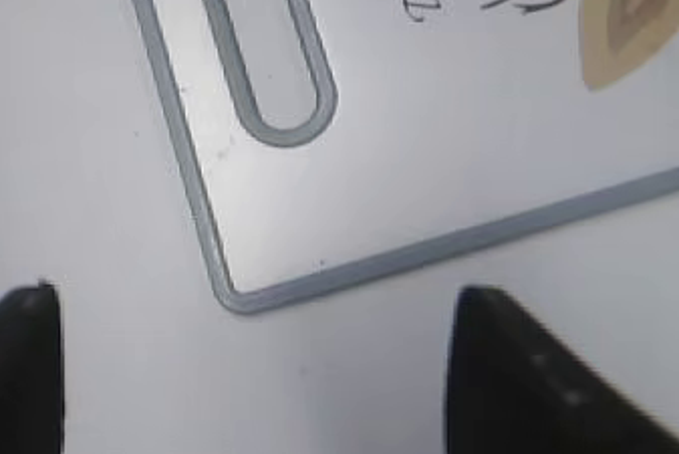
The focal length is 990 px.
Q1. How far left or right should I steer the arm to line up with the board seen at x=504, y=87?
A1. 9.9 centimeters right

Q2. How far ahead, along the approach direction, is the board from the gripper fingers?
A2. 24.9 centimeters

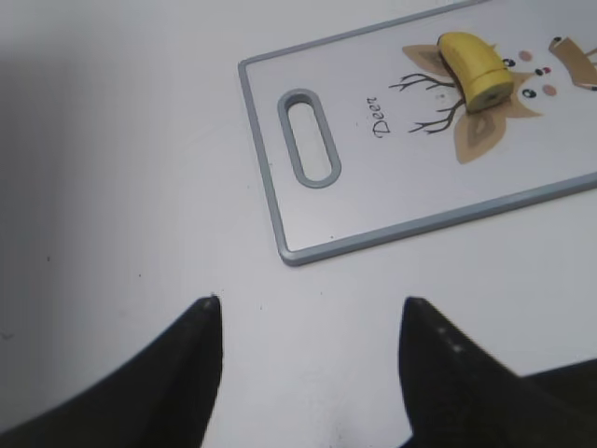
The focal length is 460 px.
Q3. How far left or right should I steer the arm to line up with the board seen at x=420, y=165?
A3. 9.3 centimeters right

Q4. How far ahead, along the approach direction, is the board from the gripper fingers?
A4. 25.3 centimeters

